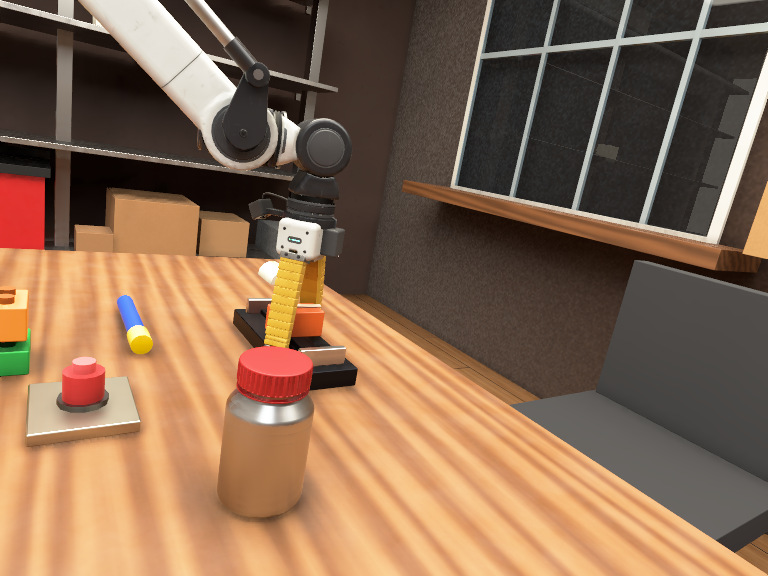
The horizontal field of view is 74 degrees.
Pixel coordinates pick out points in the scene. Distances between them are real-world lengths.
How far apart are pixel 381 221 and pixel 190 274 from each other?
2.89m

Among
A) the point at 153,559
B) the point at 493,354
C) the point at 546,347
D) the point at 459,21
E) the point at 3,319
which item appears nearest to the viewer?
the point at 153,559

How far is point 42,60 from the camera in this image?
253.3cm

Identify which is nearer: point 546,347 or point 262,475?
point 262,475

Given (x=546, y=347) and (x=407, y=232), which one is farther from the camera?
(x=407, y=232)

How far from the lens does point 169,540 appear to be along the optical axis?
0.36 meters

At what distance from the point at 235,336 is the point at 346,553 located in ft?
1.43

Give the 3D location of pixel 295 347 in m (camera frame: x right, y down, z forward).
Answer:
(-0.119, 0.080, 0.679)

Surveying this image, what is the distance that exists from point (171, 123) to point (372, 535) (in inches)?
119.20

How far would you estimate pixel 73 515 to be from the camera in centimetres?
36.9

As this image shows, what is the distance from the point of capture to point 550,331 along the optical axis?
100.92 inches

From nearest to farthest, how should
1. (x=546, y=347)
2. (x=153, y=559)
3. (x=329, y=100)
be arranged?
(x=153, y=559), (x=546, y=347), (x=329, y=100)

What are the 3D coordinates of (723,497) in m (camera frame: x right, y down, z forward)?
(0.664, 0.410, 0.989)

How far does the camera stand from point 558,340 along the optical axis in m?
2.52

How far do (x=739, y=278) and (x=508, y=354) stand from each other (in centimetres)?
118.6

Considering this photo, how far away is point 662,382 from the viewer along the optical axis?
1262 mm

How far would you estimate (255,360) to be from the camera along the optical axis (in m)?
0.39

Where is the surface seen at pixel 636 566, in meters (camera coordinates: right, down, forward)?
(0.209, 0.231, 0.420)

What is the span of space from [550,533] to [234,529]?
26.7cm

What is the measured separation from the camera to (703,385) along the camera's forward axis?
3.885 ft

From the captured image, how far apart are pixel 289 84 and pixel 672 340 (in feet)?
7.59

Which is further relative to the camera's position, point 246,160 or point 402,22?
point 402,22

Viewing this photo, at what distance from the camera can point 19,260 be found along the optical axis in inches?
36.34
